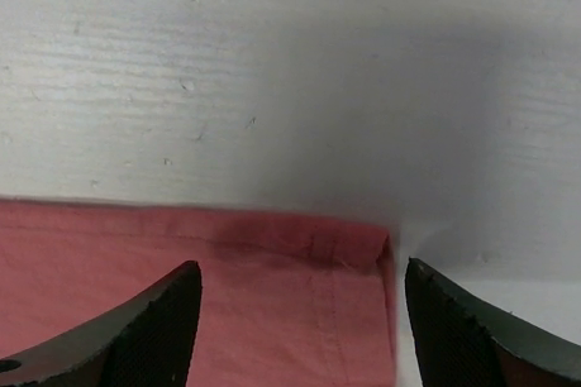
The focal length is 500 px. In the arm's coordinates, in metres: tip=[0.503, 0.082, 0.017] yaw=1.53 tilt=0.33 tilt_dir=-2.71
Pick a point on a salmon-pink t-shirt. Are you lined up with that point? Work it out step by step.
Salmon-pink t-shirt: at (46, 253)
Where the gripper would land: (304, 255)
Offset right in the picture ≈ -0.089 m
Offset up in the picture ≈ -0.012 m
Picture right, in the arm's axes = (cos(yaw), sin(yaw)) = (cos(1.53), sin(1.53)) = (0.041, 0.999)
Picture up, in the arm's axes = (-sin(yaw), cos(yaw)) = (-0.999, 0.041)
Move = offset right · picture right + offset up · picture up = -0.089 · (0.041, 0.999) + (-0.012) · (-0.999, 0.041) = (0.008, -0.089) m
Target = tip + move = (0.503, 0.082) + (0.008, -0.089) = (0.511, -0.007) m
Length of the move = √(0.008² + (-0.089)²) = 0.089 m
Lined up (within 0.02 m)? 0.089 ≥ 0.02, so no
